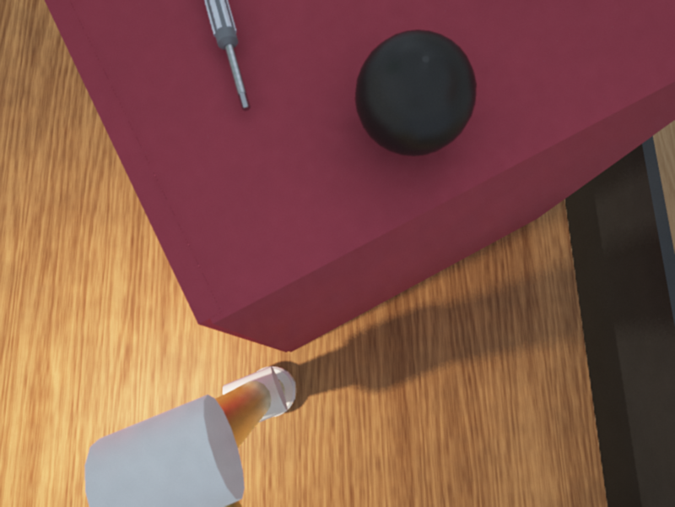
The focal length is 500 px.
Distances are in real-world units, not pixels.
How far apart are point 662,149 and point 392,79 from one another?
197.7 cm

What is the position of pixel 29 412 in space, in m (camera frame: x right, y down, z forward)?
(-0.500, 0.258, 0.810)

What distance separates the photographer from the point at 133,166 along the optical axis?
303 millimetres

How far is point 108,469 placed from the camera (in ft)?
0.824

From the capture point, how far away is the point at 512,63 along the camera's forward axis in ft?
1.055

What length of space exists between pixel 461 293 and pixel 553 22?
58.1 cm

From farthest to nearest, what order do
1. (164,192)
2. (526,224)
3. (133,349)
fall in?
(526,224), (133,349), (164,192)

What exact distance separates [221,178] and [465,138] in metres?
0.152

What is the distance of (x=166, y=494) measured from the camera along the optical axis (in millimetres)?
247

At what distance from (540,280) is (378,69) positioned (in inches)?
28.01

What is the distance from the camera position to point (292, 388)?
789mm

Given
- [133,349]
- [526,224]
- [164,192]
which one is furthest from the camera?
[526,224]

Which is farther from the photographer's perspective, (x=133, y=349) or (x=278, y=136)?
(x=133, y=349)

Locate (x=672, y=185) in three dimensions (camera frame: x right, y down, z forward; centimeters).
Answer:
(120.4, -24.4, 179.3)

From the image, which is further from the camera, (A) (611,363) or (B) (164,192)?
(A) (611,363)

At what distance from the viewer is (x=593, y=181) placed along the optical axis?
952mm

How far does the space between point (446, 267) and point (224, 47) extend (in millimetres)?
624

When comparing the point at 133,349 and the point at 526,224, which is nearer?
the point at 133,349

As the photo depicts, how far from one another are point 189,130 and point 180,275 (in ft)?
0.297

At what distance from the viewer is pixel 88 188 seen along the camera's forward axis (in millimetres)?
895

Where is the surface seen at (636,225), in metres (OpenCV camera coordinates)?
(0.493, -0.047, 0.823)

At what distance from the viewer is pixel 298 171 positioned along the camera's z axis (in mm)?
304

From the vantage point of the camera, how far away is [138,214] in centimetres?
88.6
